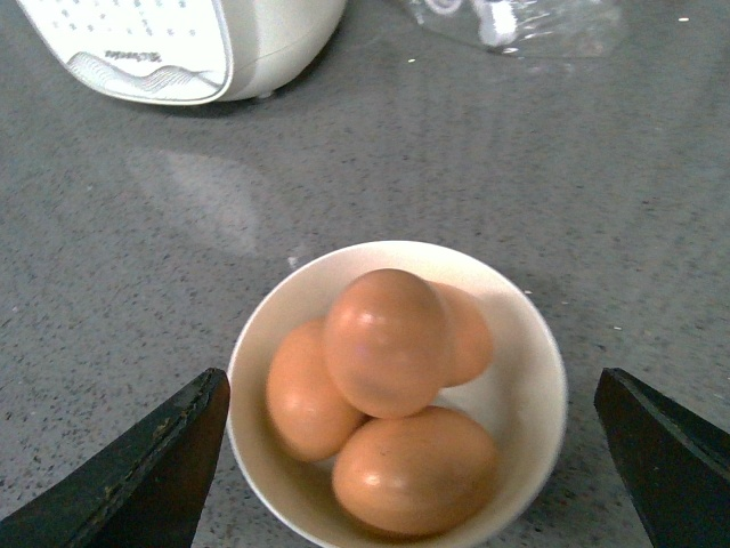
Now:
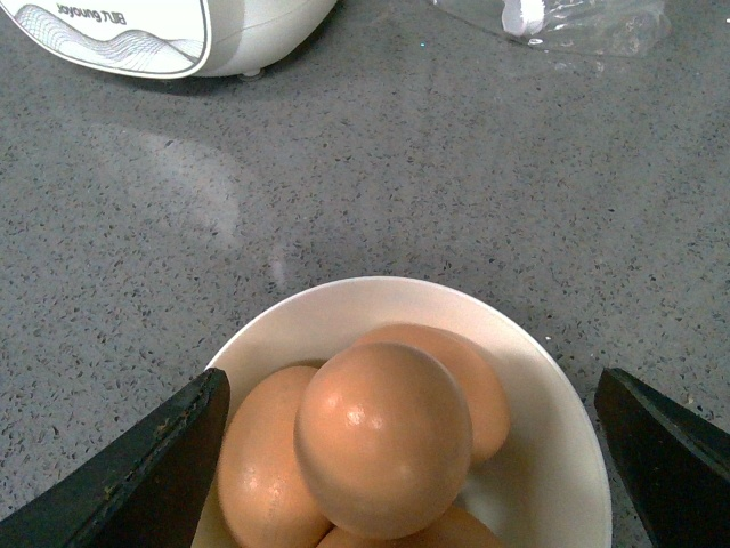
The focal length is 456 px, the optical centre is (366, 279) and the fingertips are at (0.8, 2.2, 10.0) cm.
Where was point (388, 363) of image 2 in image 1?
[389, 281]
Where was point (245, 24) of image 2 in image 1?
[260, 54]
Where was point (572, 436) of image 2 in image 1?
[539, 354]
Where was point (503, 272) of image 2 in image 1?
[488, 242]
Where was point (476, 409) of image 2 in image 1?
[463, 335]
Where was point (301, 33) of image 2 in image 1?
[307, 58]
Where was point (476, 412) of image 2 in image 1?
[463, 338]
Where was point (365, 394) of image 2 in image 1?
[373, 301]
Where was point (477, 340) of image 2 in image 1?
[464, 288]
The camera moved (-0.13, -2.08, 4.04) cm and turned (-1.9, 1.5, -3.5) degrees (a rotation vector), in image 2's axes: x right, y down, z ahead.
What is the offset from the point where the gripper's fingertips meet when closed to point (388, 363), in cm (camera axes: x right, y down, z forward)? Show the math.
In image 1: (389, 281)
Lens distortion: small
With the camera's turn undone = (389, 281) rotated by (1.9, -1.5, 3.5) degrees = (377, 267)
Disparity in y = 267 - 363 = -96 px
Pixels from centre = 267 - 279 = -12 px
Depth = (focal length × move down - pixels from centre × move ahead) / disparity = (456 × (-2.08) - (-12) × 4.04) / (-96) = (-948.48 - (-48.48)) / (-96) = -900 / (-96) = 9.4 cm
Right of the camera = (x - centre x) × depth / focal length = (388 - 366) × 9.4 / 456 = 0.5 cm
Down from the camera = (y - centre y) × depth / focal length = (363 - 279) × 9.4 / 456 = 1.7 cm
Offset = (right, down, depth) - fingertips = (0.5, 1.7, 9.4) - (0.8, 2.2, 10.0) = (-0.3, -0.5, -0.6) cm
Between the fingers? yes
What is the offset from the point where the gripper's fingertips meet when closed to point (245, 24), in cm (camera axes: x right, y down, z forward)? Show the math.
In image 1: (260, 54)
Lens distortion: small
With the camera's turn undone = (260, 54) rotated by (1.9, -1.5, 3.5) degrees = (260, 27)
Disparity in x = 260 - 245 = 15 px
Pixels from centre = 260 - 366 = -106 px
Depth = (focal length × move right - pixels from centre × move ahead) / disparity = (456 × (-0.13) - (-106) × 4.04) / 15 = (-59.28 - (-428.24)) / 15 = 368.96 / 15 = 24.6 cm
Right of the camera ≈ -6.6 cm
Down from the camera ≈ -13.9 cm
Offset = (right, down, depth) - fingertips = (-6.6, -13.9, 24.6) - (0.8, 2.2, 10.0) = (-7.4, -16.1, 14.6) cm
Between the fingers? no
